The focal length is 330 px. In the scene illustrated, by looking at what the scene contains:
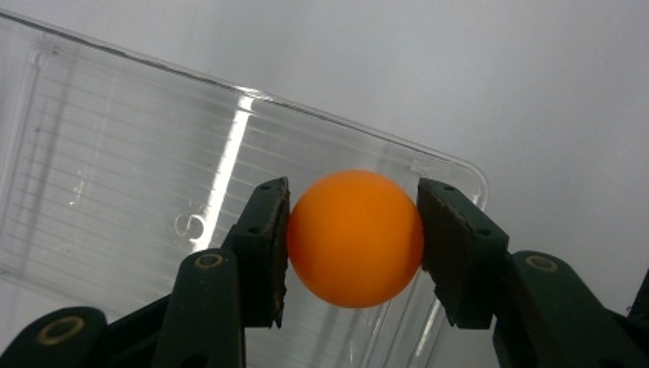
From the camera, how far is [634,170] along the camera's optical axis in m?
0.18

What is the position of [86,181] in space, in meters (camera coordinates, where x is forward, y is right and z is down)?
(0.211, -0.153, -0.002)

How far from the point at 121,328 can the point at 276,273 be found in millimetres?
31

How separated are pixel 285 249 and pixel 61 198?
0.678 ft

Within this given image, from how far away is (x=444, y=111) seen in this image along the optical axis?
7.42 inches

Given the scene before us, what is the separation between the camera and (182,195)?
0.20m

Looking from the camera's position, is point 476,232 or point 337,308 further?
point 337,308

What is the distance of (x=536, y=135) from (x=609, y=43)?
2.36 inches

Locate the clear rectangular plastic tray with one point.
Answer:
(115, 177)

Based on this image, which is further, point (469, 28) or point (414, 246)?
point (469, 28)

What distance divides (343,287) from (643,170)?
0.20 meters

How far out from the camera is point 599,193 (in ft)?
0.60

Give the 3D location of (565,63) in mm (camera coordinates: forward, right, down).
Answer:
(180, 132, -66)

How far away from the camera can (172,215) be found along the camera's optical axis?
0.21 meters

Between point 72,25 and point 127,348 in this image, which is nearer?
point 127,348

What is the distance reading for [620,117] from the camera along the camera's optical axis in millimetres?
180

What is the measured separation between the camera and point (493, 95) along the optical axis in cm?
18.5

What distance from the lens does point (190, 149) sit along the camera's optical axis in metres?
0.20
